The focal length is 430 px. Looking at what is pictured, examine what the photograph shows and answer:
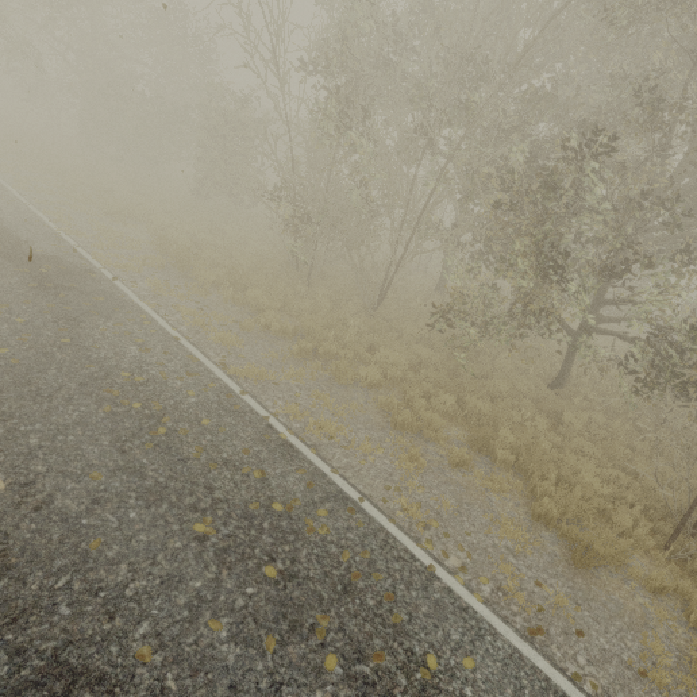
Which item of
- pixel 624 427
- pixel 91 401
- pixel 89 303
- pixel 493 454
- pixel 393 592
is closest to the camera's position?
pixel 393 592

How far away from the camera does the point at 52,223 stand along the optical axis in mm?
13712

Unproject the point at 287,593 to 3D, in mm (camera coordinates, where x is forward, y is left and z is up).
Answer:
(4677, 651, -2673)

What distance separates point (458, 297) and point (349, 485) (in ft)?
17.8

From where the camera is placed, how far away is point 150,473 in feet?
18.9

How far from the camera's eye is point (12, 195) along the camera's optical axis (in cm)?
1514

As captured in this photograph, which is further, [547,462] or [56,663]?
[547,462]

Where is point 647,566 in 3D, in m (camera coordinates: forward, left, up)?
(6.73, -5.00, -3.64)

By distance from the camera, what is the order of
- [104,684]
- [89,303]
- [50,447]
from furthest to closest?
1. [89,303]
2. [50,447]
3. [104,684]

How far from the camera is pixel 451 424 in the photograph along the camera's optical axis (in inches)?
370

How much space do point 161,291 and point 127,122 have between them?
1578 cm

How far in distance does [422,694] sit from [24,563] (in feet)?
13.3

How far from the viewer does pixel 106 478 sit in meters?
5.50

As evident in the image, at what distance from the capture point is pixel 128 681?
366 centimetres

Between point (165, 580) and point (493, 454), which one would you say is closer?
point (165, 580)

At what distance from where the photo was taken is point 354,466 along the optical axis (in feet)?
23.6

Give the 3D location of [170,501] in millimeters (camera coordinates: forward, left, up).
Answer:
(5412, 2150, -1888)

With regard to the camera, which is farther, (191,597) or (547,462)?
(547,462)

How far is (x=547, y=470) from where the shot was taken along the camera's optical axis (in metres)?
7.90

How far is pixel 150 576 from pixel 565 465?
24.9 feet

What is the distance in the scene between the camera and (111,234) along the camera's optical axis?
14605mm

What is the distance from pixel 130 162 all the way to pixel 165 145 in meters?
4.12

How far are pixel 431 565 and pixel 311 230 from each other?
12.4 meters
